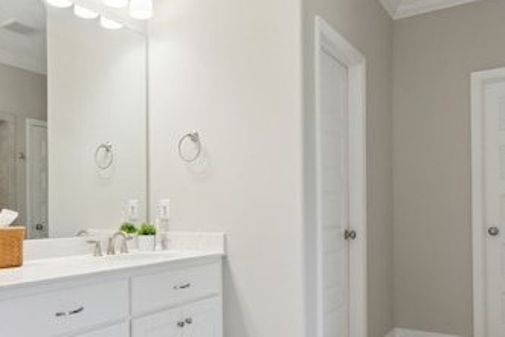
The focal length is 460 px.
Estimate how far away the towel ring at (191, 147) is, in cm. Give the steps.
Opposite edges: (189, 131), (189, 163)
Physical size ≈ 17.4 cm
Size in the image = 163 - 131 = 32 px
Depth = focal length * physical size / size in the image = 460 * 17.4 / 32 = 250.1 cm
